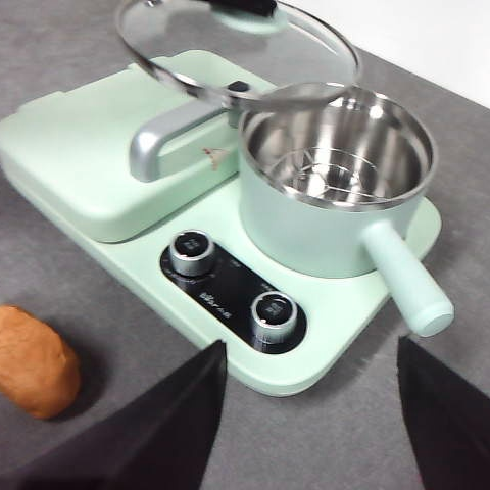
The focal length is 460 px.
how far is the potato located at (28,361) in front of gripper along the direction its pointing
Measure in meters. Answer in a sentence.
In the gripper's forward direction, the gap from the tips to the potato located at (28,361) measures 0.155 m.

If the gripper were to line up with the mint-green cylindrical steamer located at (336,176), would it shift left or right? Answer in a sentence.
Horizontally, the mint-green cylindrical steamer located at (336,176) is offset from the gripper to the right.

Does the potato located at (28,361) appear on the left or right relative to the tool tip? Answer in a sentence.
In the photo, the potato located at (28,361) is found to the left of the gripper.

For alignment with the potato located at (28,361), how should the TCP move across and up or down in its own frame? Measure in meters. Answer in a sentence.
Aligning the claw with the potato located at (28,361) in the end effector's frame takes 0.189 m to the left and 0.113 m down.

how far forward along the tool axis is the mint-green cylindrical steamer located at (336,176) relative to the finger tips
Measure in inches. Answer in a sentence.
The approach depth from the fingertips to the mint-green cylindrical steamer located at (336,176) is about 12.0 in.

